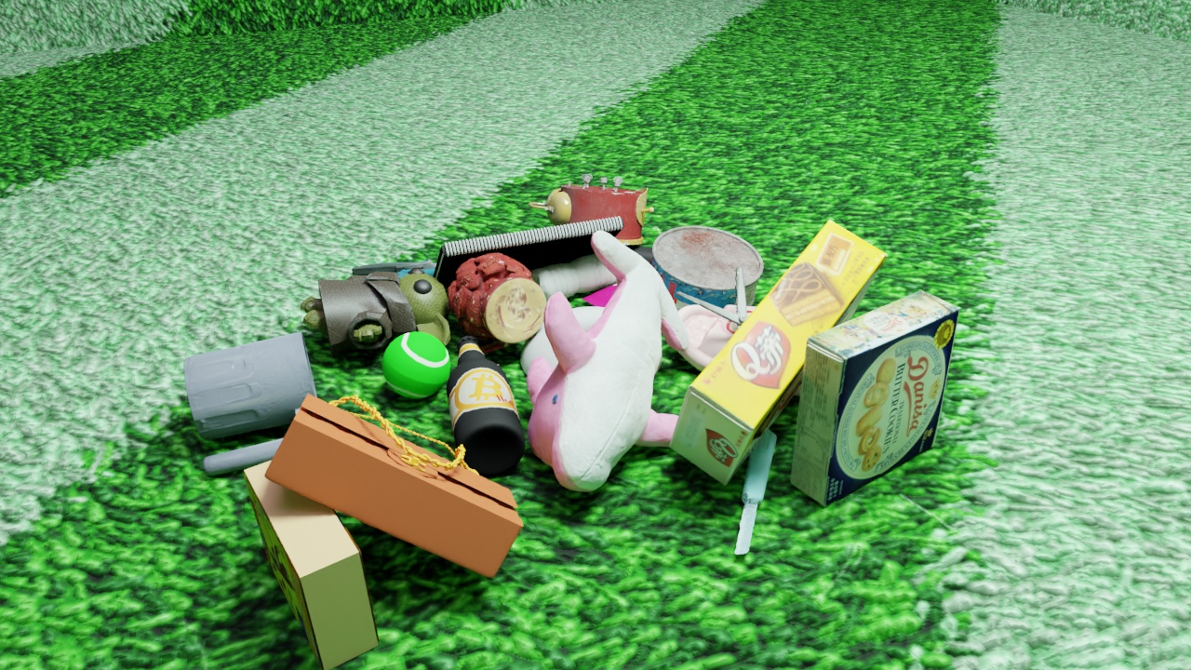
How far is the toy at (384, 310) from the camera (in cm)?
92.1
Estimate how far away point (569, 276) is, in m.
1.002
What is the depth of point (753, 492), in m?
0.706
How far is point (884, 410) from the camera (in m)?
0.690
